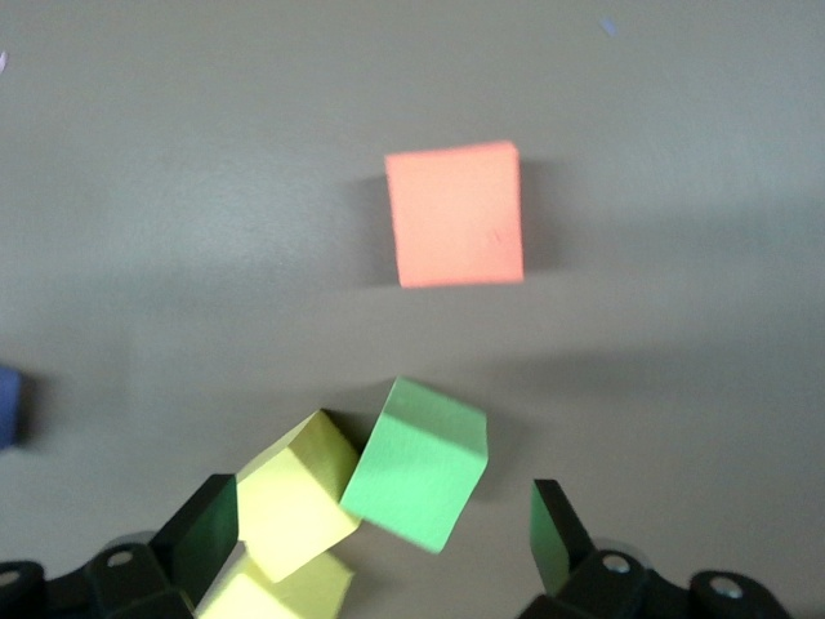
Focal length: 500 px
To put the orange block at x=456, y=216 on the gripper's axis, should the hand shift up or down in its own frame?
Move the gripper up.

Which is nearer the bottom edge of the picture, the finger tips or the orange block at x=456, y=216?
The finger tips are nearer the bottom of the picture than the orange block at x=456, y=216.

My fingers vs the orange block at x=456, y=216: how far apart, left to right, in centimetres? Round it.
Roughly 3 cm right.

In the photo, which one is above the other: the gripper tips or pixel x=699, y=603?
The gripper tips appear above pixel x=699, y=603 in the photo.

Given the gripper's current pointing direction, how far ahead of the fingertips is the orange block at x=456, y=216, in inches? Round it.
Roughly 3 in.

